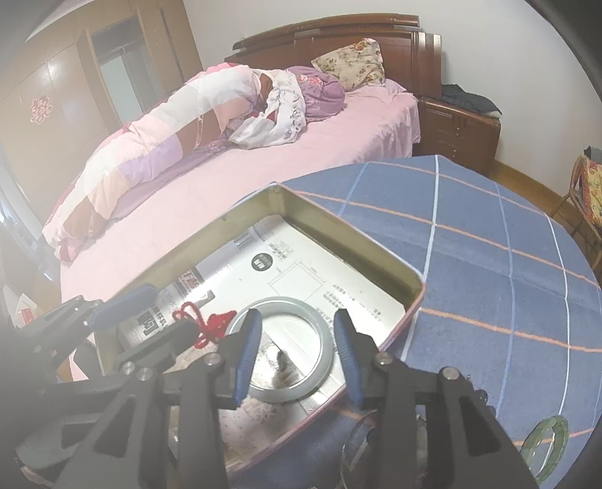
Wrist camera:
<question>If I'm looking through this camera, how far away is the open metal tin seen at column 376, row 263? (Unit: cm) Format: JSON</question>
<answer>{"value_cm": 15}</answer>
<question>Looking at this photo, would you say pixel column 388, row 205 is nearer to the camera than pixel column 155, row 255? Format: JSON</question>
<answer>{"value": true}</answer>
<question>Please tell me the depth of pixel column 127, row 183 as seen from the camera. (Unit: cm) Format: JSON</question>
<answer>{"value_cm": 59}</answer>
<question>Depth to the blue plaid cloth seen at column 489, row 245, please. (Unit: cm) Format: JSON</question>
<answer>{"value_cm": 16}</answer>
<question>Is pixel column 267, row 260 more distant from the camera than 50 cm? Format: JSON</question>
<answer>{"value": false}</answer>
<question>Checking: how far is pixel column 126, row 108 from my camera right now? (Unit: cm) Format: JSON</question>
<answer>{"value_cm": 208}</answer>
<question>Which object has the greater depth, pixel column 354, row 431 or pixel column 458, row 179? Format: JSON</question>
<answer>{"value": "pixel column 458, row 179"}</answer>
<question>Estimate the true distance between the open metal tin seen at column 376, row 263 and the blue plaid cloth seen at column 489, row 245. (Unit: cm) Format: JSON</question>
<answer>{"value_cm": 13}</answer>
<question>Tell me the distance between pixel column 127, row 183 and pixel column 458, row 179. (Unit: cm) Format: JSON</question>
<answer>{"value_cm": 86}</answer>
